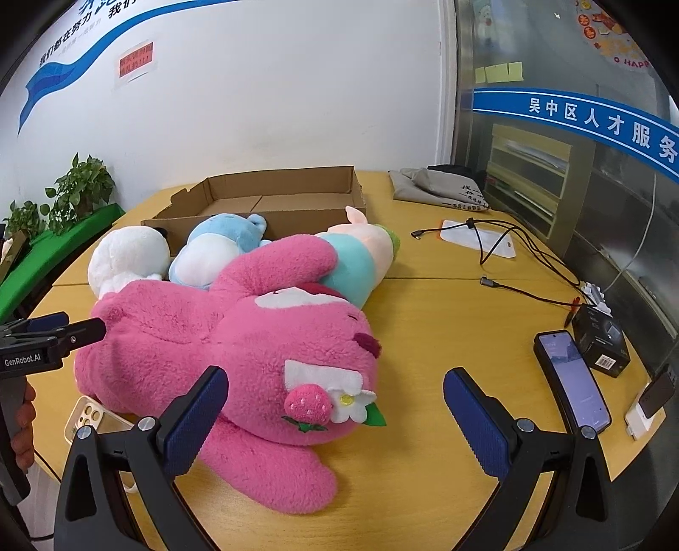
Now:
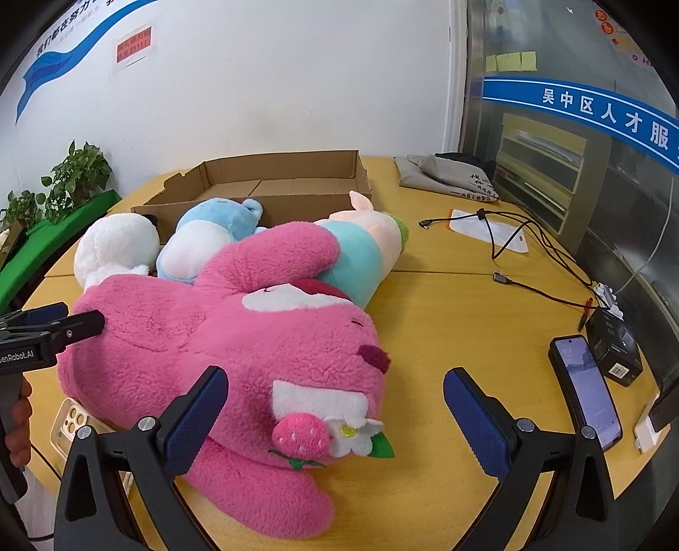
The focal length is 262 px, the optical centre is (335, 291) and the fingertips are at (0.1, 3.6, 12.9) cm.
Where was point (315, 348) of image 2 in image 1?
[318, 335]
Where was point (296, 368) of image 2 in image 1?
[303, 349]
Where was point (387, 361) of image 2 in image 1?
[378, 347]
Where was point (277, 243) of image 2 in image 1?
[283, 253]
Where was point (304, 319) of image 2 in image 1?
[308, 313]
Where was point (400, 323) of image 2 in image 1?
[393, 325]
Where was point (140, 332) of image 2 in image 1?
[166, 327]
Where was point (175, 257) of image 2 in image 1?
[189, 267]
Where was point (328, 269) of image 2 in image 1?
[327, 274]
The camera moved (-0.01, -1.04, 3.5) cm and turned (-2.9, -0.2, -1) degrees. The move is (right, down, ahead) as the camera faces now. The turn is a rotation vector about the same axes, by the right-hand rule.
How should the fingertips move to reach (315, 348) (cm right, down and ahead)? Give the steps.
Same point in image 1: (318, 335)
Lens distortion: small
With the camera's turn undone = (318, 335) rotated by (2.9, 0.2, 1) degrees = (318, 321)
Disparity in y = 321 − 348 = -27 px
Pixels from centre = 321 − 291 = 30 px
Depth = (focal length × move down − pixels from centre × move ahead) / disparity = (262 × (-1.04) − 30 × 3.5) / (-27) = (-272.48 − 105) / (-27) = -377.48 / (-27) = 14.0 cm
Right of the camera = (x − centre x) × depth / focal length = (315 − 335) × 14.0 / 262 = -1.1 cm
Down from the camera = (y − centre y) × depth / focal length = (348 − 291) × 14.0 / 262 = 3.0 cm
Offset = (right, down, depth) − fingertips = (-1.1, 3.0, 14.0) − (0.1, 3.6, 12.9) = (-1.2, -0.6, 1.1) cm
If I closed now, would that point be between the fingertips? maybe
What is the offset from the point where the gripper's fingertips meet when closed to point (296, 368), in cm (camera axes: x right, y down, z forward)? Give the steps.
Same point in image 1: (303, 349)
Lens distortion: small
With the camera's turn undone = (303, 349) rotated by (2.9, 0.2, 1) degrees = (303, 335)
Disparity in y = 335 − 368 = -33 px
Pixels from centre = 335 − 291 = 44 px
Depth = (focal length × move down − pixels from centre × move ahead) / disparity = (262 × (-1.04) − 44 × 3.5) / (-33) = (-272.48 − 154) / (-33) = -426.48 / (-33) = 12.9 cm
Right of the camera = (x − centre x) × depth / focal length = (296 − 335) × 12.9 / 262 = -1.9 cm
Down from the camera = (y − centre y) × depth / focal length = (368 − 291) × 12.9 / 262 = 3.8 cm
Offset = (right, down, depth) − fingertips = (-1.9, 3.8, 12.9) − (0.1, 3.6, 12.9) = (-2.0, 0.2, 0.0) cm
If I closed now, would that point be between the fingertips? maybe
